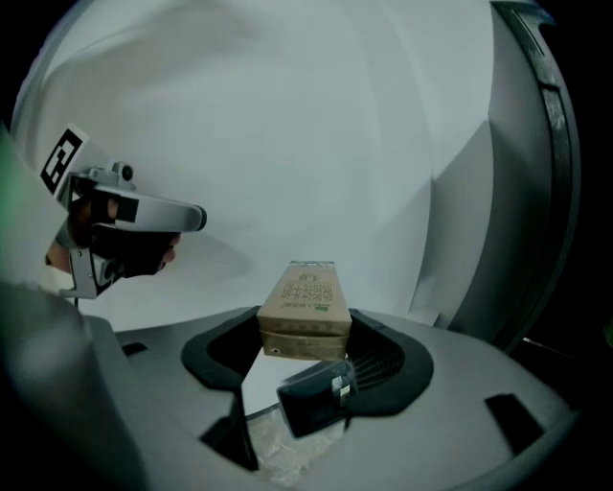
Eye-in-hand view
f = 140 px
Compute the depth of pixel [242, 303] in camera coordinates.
About 0.273 m.
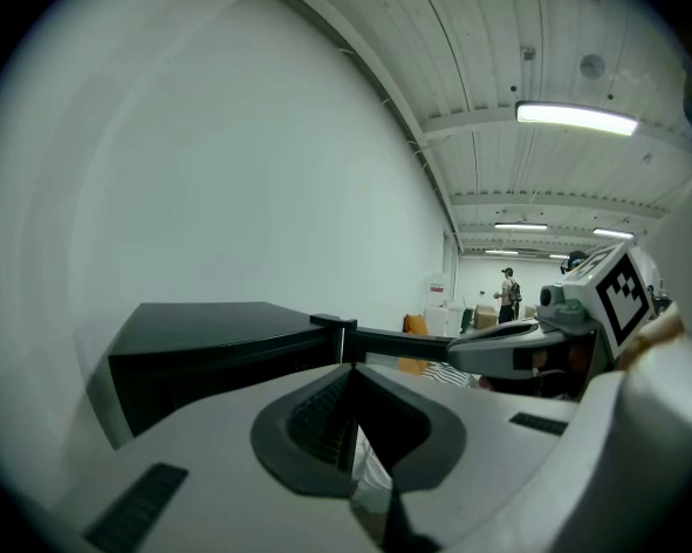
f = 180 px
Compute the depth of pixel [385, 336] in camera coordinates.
About 0.317 m.
